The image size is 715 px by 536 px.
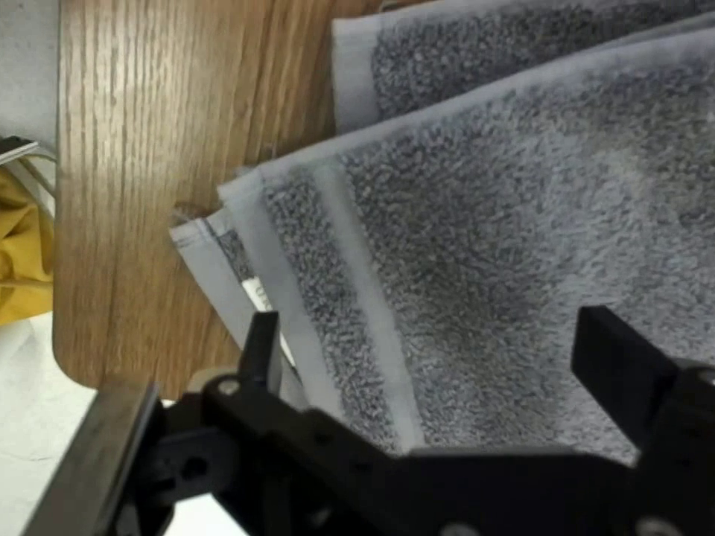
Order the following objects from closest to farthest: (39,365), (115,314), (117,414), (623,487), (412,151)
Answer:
1. (623,487)
2. (117,414)
3. (412,151)
4. (115,314)
5. (39,365)

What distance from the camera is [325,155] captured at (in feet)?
0.577

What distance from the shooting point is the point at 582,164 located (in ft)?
0.578

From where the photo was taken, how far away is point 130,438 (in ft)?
0.311

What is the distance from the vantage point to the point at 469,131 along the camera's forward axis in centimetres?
17.3

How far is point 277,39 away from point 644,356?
0.438 ft

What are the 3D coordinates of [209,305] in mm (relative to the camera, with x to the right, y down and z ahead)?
(-55, 14, 201)

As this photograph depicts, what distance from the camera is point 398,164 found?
176 mm

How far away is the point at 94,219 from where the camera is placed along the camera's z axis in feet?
0.608

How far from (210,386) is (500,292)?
0.377 feet

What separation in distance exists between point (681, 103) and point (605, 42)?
0.098 feet

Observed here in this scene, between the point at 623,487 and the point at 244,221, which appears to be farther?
the point at 244,221

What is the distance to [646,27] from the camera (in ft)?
0.546

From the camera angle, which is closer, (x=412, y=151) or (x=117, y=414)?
(x=117, y=414)

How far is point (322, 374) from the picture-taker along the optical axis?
0.670ft

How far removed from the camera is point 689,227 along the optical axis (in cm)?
18.3

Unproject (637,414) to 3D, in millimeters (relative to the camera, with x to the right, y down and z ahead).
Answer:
(67, 35, 132)

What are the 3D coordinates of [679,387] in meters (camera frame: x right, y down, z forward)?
(0.066, 0.025, 0.115)

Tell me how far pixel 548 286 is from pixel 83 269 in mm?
164

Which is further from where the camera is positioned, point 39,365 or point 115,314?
point 39,365

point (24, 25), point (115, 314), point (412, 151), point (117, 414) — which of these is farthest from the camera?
point (24, 25)

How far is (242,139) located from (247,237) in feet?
0.107

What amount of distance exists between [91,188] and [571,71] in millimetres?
158
